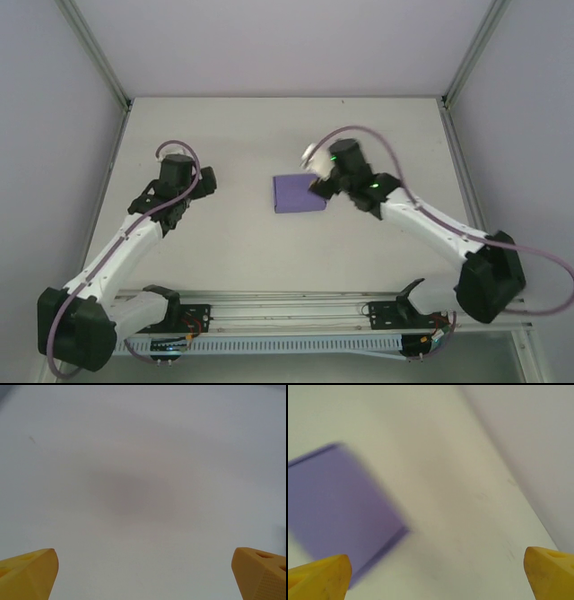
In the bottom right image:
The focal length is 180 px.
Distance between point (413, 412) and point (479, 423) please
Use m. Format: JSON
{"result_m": 0.197}
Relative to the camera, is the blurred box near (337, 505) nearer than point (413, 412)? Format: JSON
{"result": true}
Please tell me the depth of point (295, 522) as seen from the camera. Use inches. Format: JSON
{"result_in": 8.3}
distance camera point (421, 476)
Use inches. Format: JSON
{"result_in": 13.0}
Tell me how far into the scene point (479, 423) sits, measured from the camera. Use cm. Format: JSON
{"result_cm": 46.8}
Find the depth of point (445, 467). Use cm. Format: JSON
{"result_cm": 36.8}
